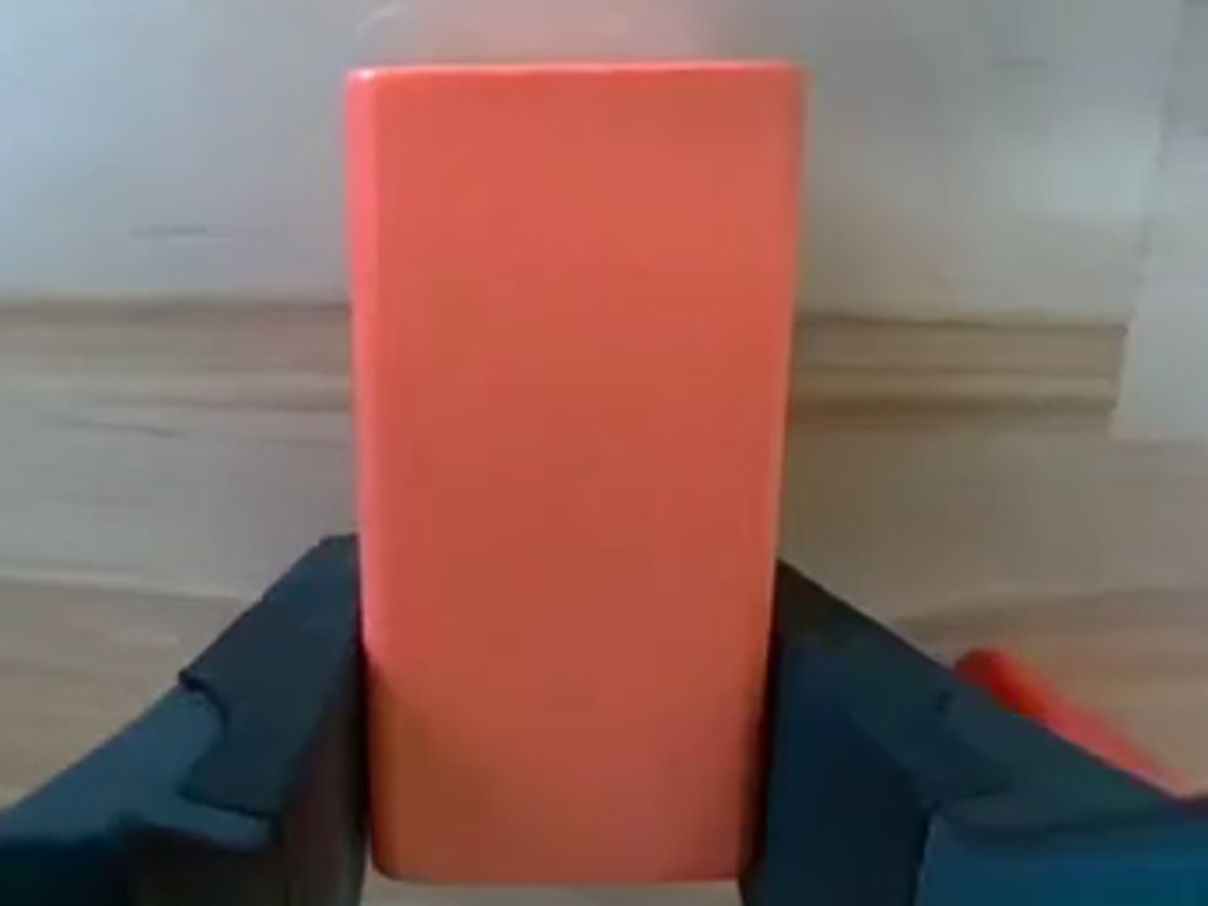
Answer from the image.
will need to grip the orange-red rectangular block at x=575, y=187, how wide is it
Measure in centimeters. I'd estimate 2.8 cm.
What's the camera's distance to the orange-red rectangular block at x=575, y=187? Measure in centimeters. Its depth is about 7.3 cm.
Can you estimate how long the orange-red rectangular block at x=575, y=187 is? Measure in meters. About 0.057 m, I think.
